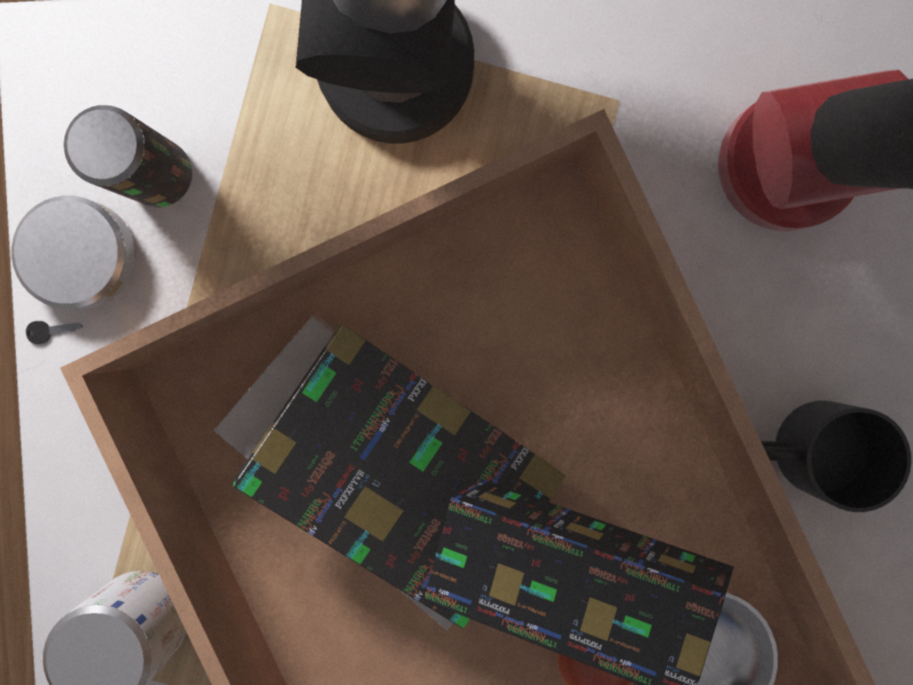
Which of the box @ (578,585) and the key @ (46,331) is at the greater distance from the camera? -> key
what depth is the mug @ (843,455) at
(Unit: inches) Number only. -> 32.4
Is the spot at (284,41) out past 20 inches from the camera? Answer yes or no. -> yes
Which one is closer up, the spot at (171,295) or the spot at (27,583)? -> spot at (171,295)
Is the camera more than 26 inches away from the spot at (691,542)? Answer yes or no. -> yes
